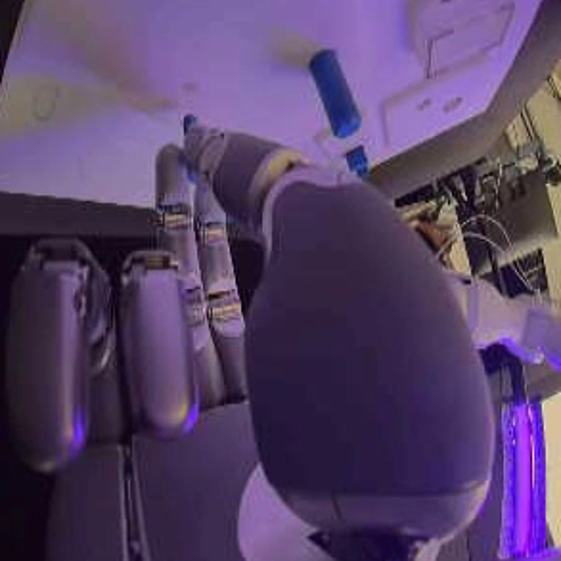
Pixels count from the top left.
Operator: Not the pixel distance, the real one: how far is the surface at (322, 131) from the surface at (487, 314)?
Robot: 41.5 cm
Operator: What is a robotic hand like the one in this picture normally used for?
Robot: Grasping and handling objects
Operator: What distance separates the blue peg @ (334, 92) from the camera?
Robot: 11.3 cm
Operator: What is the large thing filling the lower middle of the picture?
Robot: Part of a robotic hand, likely its thumb
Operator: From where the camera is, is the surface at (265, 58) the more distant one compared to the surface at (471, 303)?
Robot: no
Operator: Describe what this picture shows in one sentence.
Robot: A close-up of a robotic hand with jointed fingers reaching over a pale surface with blue cylindrical pieces on it, under purplish light, with wires and equipment in the background.
